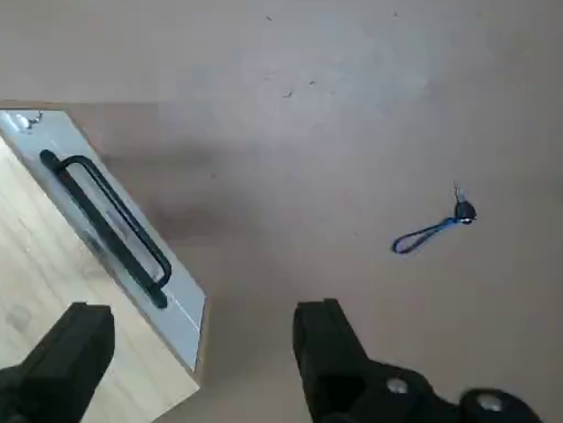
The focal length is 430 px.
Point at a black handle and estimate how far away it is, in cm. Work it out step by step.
Position in the image: (58, 166)
Endpoints: (98, 233), (129, 210)
Apparent size = sqrt((129 - 98)^2 + (233 - 210)^2) = 39 px
True size ≈ 3.9 cm
Distance from the camera = focal length * true size / apparent size = 430 * 3.9 / 39 = 43.0 cm
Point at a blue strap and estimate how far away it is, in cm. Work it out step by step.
Position in the image: (426, 233)
Endpoints: (392, 251), (455, 219)
Apparent size = sqrt((455 - 392)^2 + (251 - 219)^2) = 71 px
True size ≈ 10.0 cm
Distance from the camera = focal length * true size / apparent size = 430 * 10.0 / 71 = 60.6 cm
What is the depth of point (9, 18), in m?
0.57
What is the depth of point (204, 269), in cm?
61.5
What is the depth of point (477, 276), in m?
0.61
